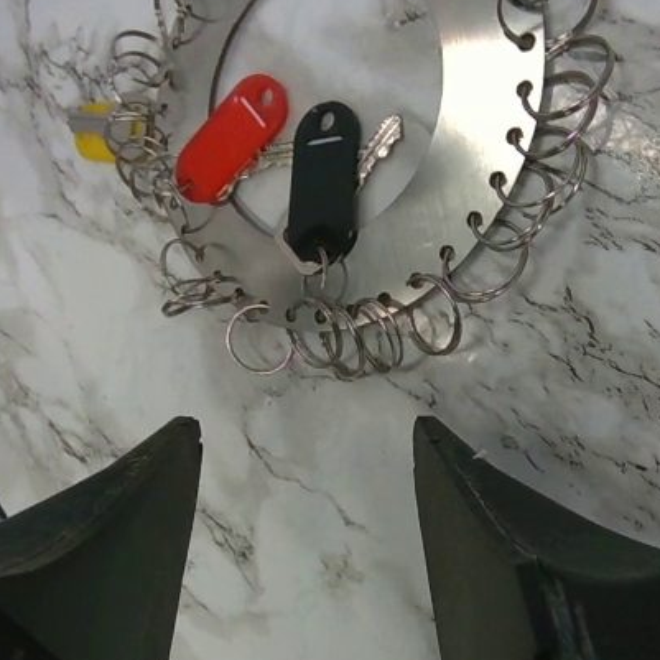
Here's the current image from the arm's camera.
Estimate the physical length of the red key near (250, 116) from the picture. (Unit: cm) Round it. 5
i need the depth for the red key near (250, 116)
(Unit: cm) Round it. 21
